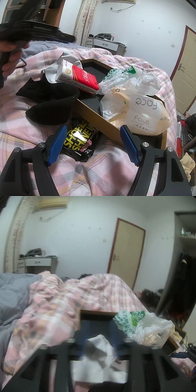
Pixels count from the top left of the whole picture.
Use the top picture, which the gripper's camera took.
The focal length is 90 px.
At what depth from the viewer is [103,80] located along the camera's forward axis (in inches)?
9.04

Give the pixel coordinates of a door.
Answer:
(191, 68)

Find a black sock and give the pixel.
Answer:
(51, 99)

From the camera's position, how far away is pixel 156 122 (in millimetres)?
146

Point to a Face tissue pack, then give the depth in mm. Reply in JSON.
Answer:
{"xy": [143, 117], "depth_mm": 155}

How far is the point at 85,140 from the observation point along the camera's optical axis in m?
0.134

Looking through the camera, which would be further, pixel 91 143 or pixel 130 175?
pixel 91 143

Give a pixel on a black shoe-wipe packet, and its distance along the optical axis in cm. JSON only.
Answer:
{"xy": [81, 138], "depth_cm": 13.3}

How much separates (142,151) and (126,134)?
2.8cm

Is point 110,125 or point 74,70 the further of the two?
point 74,70

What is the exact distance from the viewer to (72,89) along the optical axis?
15.3 centimetres

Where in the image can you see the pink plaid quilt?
(10,120)

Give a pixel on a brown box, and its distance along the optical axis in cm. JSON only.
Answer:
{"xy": [93, 111], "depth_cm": 13.8}

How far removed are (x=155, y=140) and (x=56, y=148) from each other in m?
0.189

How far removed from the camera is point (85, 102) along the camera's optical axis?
0.611ft

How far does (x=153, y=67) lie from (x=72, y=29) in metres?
1.703

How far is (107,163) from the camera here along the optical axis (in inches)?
4.16

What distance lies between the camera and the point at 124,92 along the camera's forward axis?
16.3cm

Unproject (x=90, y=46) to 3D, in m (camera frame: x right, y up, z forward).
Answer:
(-0.160, 1.158, 1.840)

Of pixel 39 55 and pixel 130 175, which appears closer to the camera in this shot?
pixel 130 175

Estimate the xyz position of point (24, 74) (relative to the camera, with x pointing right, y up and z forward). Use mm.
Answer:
(-192, 66, 183)

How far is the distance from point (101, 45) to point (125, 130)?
197.2cm

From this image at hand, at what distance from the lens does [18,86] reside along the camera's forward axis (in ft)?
0.528
